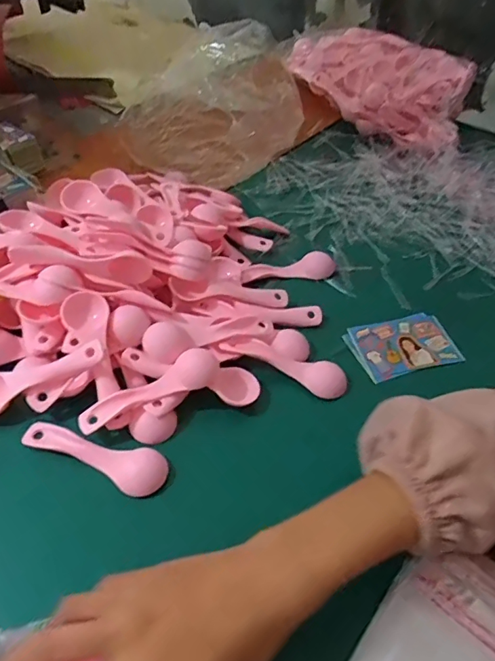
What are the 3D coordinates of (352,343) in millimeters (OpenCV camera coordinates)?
(98, 12, 460)

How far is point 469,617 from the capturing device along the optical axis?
0.30 metres

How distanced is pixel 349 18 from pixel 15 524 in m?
1.29

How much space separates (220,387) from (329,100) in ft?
1.87

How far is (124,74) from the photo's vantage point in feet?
3.66

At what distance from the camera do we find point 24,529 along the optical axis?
377mm

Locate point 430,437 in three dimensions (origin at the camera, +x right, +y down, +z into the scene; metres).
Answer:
(0.106, 0.062, 0.285)

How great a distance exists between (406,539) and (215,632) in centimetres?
10.8

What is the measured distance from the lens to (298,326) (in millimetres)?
468

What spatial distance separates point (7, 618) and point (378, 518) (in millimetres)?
278

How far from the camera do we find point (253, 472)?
413 mm

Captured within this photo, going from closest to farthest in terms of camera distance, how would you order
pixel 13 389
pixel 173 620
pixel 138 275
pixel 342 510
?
1. pixel 173 620
2. pixel 342 510
3. pixel 13 389
4. pixel 138 275

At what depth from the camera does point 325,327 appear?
18.83 inches

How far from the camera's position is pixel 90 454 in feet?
1.20

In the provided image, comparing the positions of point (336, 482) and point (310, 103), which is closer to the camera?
point (336, 482)

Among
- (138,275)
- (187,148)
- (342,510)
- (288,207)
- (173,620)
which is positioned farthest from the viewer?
(187,148)

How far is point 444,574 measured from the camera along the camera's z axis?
1.021 feet

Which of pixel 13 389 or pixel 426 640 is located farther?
pixel 13 389

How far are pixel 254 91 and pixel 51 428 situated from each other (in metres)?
0.61

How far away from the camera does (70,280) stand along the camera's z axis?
1.334 ft

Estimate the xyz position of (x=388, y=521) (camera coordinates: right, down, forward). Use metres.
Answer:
(0.076, 0.102, 0.264)

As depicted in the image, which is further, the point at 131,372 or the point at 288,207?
the point at 288,207

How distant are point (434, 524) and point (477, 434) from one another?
57 mm
